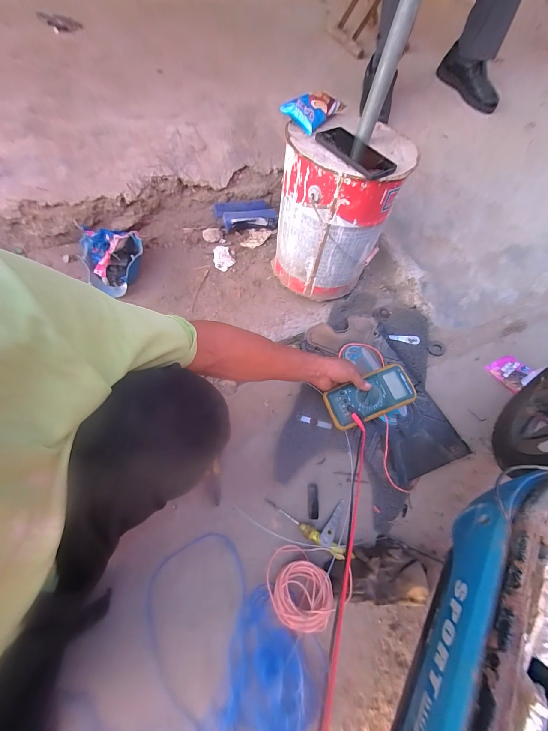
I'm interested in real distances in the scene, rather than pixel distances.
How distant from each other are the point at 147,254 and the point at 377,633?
3.813 ft

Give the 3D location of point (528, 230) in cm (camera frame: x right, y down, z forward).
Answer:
(87.5, -45.9, 91.0)

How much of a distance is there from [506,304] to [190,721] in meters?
1.23

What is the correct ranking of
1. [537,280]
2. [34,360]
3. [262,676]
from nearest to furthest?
[34,360] → [262,676] → [537,280]

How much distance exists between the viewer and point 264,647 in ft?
1.46

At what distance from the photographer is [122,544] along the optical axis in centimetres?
52.3

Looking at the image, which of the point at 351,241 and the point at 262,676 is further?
the point at 351,241

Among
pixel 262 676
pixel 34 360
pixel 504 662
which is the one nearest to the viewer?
pixel 34 360

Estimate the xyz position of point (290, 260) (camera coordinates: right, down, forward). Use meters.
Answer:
(0.049, -0.289, 0.746)

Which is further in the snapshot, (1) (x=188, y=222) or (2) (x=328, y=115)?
(1) (x=188, y=222)

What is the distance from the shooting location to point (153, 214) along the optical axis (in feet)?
3.14

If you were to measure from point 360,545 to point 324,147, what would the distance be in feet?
2.63

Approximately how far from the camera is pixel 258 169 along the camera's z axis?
1.01 m

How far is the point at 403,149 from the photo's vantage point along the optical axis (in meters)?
0.60

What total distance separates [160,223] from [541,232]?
1337 mm

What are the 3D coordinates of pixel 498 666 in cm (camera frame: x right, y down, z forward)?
(20.3, 27.2, 22.4)

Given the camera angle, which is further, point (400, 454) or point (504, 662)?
point (400, 454)

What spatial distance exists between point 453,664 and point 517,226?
3.934 feet

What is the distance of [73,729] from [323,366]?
733mm

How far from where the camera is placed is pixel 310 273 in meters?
0.74

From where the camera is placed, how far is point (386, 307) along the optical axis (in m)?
0.84

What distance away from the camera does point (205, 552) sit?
52.1 cm

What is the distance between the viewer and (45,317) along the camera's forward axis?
0.19m
